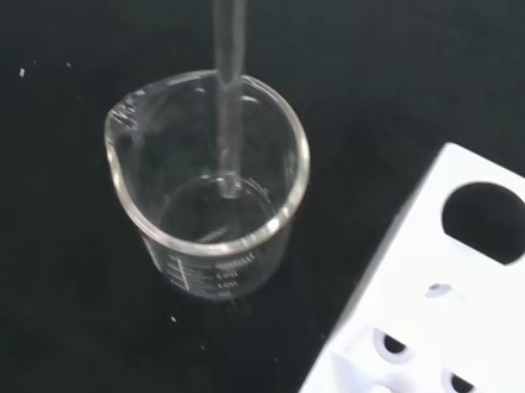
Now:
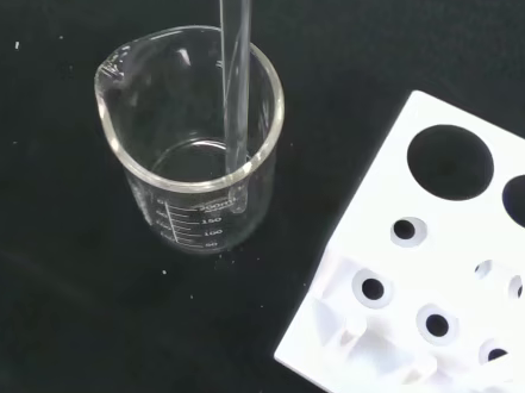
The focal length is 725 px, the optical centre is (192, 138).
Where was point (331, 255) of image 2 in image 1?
[356, 323]
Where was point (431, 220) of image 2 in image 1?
[468, 289]
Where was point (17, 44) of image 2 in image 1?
[21, 71]
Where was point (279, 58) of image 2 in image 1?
[295, 88]
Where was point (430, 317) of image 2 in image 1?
[455, 374]
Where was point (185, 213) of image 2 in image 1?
[198, 269]
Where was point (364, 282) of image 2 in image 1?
[387, 337]
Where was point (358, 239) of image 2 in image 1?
[389, 309]
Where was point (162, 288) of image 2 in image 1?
[170, 337]
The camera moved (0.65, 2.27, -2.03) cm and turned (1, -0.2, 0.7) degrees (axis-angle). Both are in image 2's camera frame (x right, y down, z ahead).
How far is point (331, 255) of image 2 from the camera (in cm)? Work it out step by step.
Same point in image 1: (356, 323)
Lens distortion: small
Corrected for the turn = (356, 323) rotated by (-1, 0.2, -0.7) degrees = (362, 335)
Parallax in y = 335 - 255 = 80 px
Pixels from centre = 335 - 138 = 197 px
Depth = (focal length * move down - pixels from centre * move ahead) / parallax = (725 * 2.27 - 197 * (-2.03)) / 80 = (1645.75 - (-399.91)) / 80 = 2045.66 / 80 = 25.6 cm
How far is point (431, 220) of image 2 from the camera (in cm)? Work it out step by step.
Same point in image 1: (468, 289)
Lens distortion: small
Corrected for the turn = (468, 289) rotated by (-1, 0.2, -0.7) degrees = (474, 299)
Parallax in y = 299 - 220 = 79 px
Pixels from centre = 299 - 138 = 161 px
Depth = (focal length * move down - pixels from centre * move ahead) / parallax = (725 * 2.27 - 161 * (-2.03)) / 79 = (1645.75 - (-326.83)) / 79 = 1972.58 / 79 = 25.0 cm
